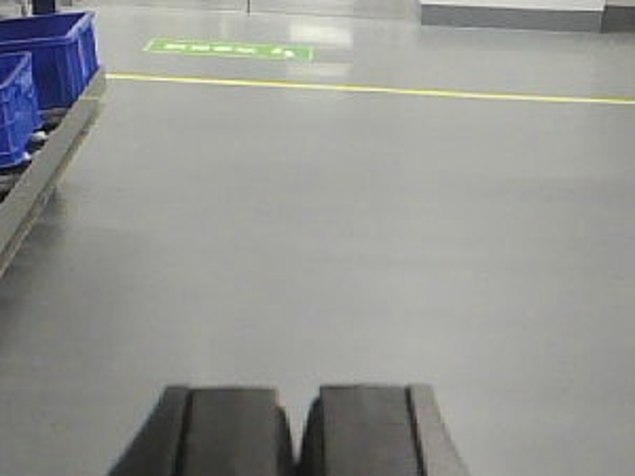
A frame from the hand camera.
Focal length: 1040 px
In this image, the depth of the spot at pixel 608,225 is roughly 2.80 m.
The camera is separated from the spot at pixel 115,337 by 2.06 m.
Of the spot at pixel 610,438 and the spot at pixel 73,96, the one farther from the camera is the spot at pixel 73,96.
From the viewpoint of this photo, the spot at pixel 153,280 is 2.33 m away.
Of the spot at pixel 403,225 and the spot at pixel 62,333, the camera is closer to the spot at pixel 62,333.
